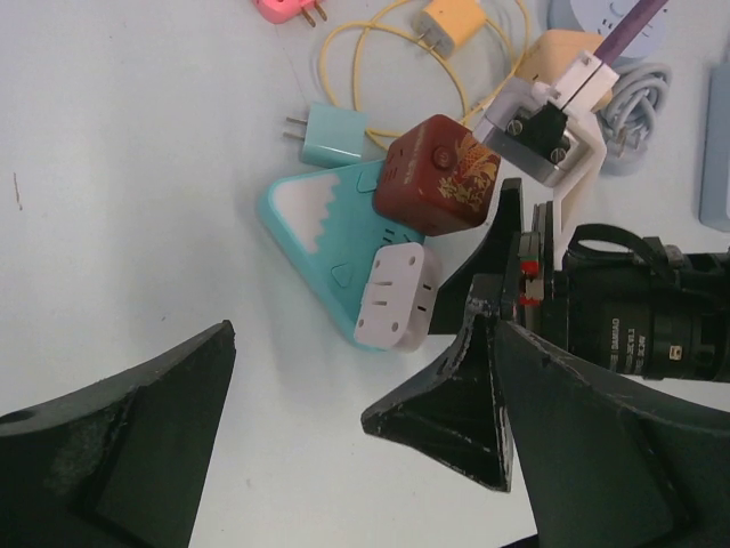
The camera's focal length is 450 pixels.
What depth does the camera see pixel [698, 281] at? 0.180 meters
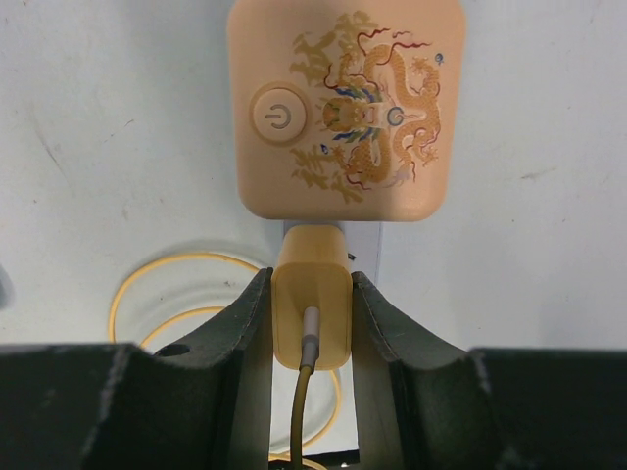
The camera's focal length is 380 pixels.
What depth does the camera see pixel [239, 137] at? 0.097 meters
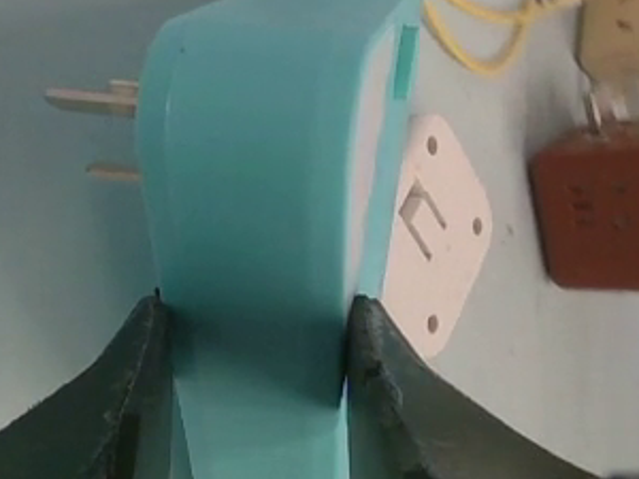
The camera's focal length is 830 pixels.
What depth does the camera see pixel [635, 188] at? 0.308 meters
